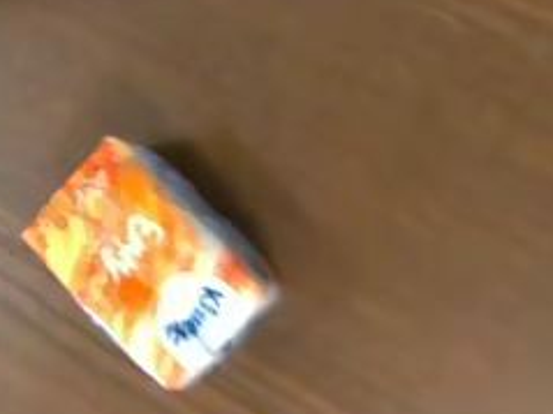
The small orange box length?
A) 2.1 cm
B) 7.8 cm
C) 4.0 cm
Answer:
B
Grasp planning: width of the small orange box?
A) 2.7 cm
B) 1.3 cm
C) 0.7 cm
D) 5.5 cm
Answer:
D
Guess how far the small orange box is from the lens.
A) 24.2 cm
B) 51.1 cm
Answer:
A
